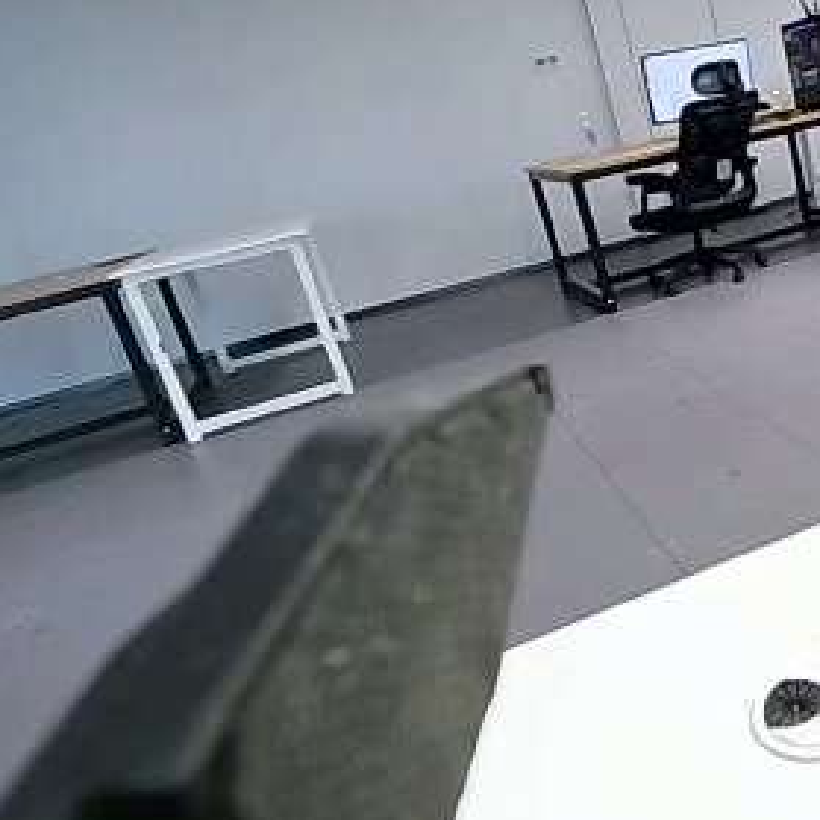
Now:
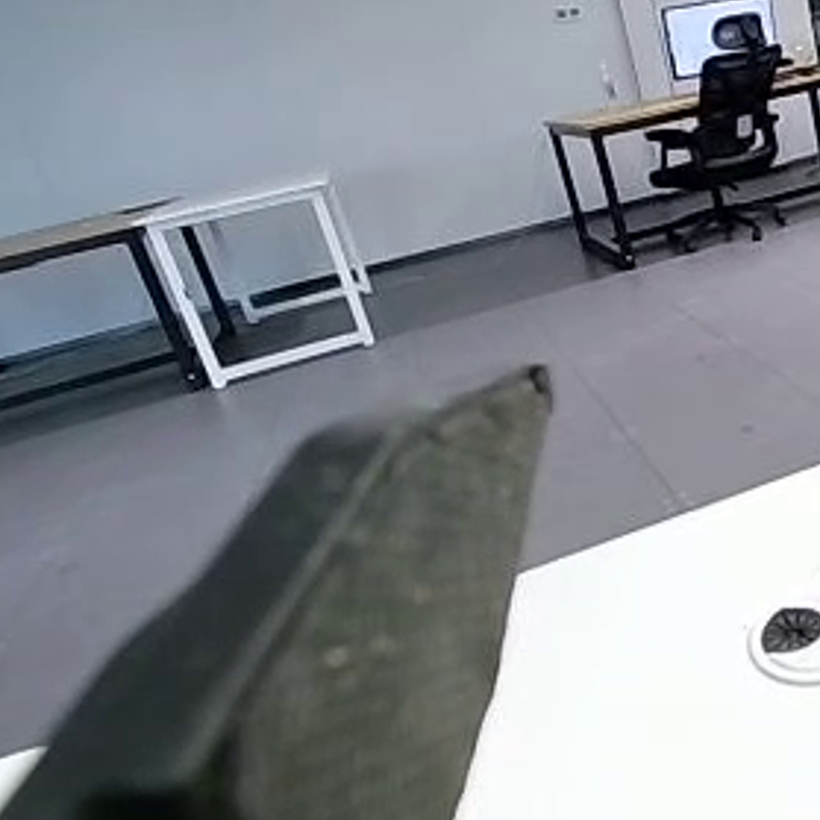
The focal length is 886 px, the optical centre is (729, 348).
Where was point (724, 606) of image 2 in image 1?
[724, 677]
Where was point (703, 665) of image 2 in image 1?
[703, 739]
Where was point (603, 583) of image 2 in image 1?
[600, 654]
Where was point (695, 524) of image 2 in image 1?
[690, 590]
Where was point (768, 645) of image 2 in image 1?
[770, 719]
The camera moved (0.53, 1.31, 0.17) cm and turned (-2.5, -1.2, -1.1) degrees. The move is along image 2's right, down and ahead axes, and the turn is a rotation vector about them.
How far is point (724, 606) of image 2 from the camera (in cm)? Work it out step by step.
Same point in image 1: (724, 677)
Lens distortion: small
Without the rotation = (724, 677) rotated by (2.5, 1.2, 1.1) degrees = (737, 634)
Shift in y = 634 - 606 = 28 px
Pixels from centre = 634 - 348 = 286 px
Depth = (focal length × move down - pixels from centre × move ahead) / shift = (886 × 1.31 - 286 × 0.17) / 28 = (1160.66 - 48.62) / 28 = 1112.04 / 28 = 39.7 cm
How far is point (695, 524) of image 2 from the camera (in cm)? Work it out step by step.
Same point in image 1: (690, 590)
Lens distortion: small
Without the rotation = (690, 590) rotated by (2.5, 1.2, 1.1) degrees = (705, 548)
Shift in y = 548 - 524 = 24 px
Pixels from centre = 548 - 348 = 200 px
Depth = (focal length × move down - pixels from centre × move ahead) / shift = (886 × 1.31 - 200 × 0.17) / 24 = (1160.66 - 34) / 24 = 1126.66 / 24 = 46.9 cm
